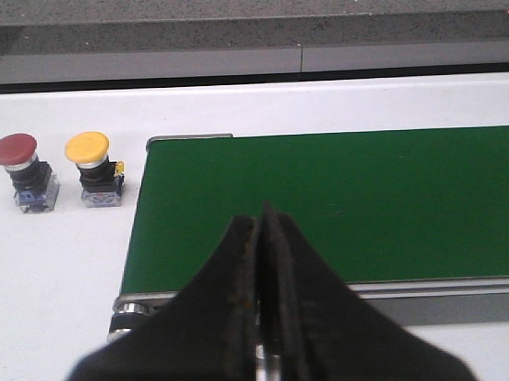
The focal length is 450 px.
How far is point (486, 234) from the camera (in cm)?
33.9
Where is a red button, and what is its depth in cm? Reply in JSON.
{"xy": [15, 149], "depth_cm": 40.0}
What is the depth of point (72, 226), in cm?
43.0
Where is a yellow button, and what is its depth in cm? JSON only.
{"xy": [86, 147], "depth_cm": 40.2}
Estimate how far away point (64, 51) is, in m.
0.542
